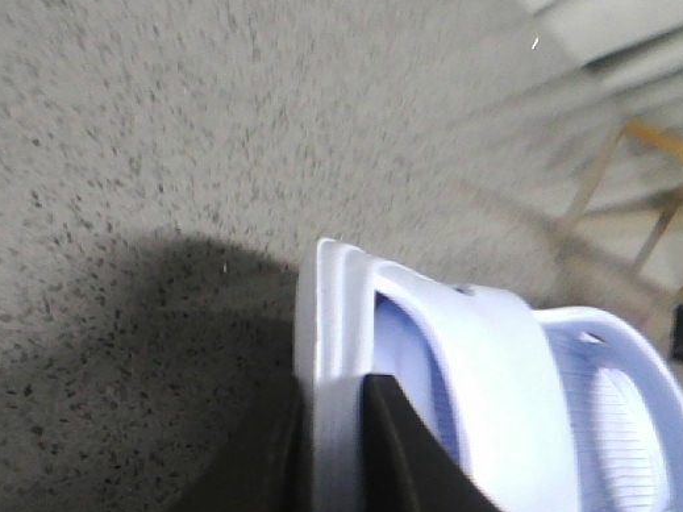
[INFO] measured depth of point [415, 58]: 39.0 centimeters.
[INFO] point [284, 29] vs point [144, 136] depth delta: 8.1 centimeters.
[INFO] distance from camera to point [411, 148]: 35.3 centimeters.
